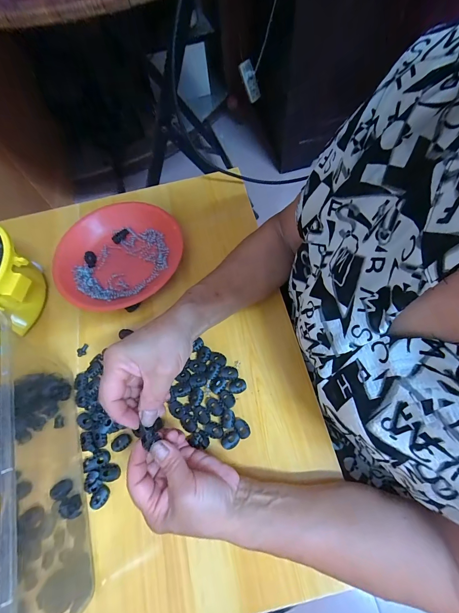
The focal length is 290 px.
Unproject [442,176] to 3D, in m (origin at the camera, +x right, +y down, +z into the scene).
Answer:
(0.125, -0.076, 0.168)

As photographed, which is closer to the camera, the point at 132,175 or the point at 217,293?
the point at 217,293

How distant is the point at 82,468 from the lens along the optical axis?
1.127 ft

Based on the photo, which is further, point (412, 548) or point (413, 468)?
point (412, 548)

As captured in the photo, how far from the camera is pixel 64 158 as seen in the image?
1.16m

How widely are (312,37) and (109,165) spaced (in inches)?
34.90

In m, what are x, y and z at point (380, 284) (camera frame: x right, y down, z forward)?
(0.114, -0.017, 0.216)

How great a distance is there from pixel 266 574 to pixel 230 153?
4.787ft

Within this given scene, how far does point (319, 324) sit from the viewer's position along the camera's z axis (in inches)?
10.47

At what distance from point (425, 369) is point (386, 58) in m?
1.16

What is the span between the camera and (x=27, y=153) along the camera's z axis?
1087 millimetres

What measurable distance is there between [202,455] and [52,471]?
0.615ft

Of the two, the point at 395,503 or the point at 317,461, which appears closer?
the point at 395,503

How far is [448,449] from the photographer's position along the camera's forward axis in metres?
0.19

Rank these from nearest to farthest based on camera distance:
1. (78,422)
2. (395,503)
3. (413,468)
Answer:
(413,468) < (395,503) < (78,422)

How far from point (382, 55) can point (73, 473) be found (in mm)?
1318

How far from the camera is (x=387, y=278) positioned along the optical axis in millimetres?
211

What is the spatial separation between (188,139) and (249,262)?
3.955 ft

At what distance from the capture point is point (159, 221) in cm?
47.7

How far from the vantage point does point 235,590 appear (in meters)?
0.29

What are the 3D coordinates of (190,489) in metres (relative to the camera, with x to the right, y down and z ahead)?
(-0.034, 0.158, 0.249)

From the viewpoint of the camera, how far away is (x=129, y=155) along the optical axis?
128.6 cm

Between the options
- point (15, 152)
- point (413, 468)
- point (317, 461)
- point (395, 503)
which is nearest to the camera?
point (413, 468)
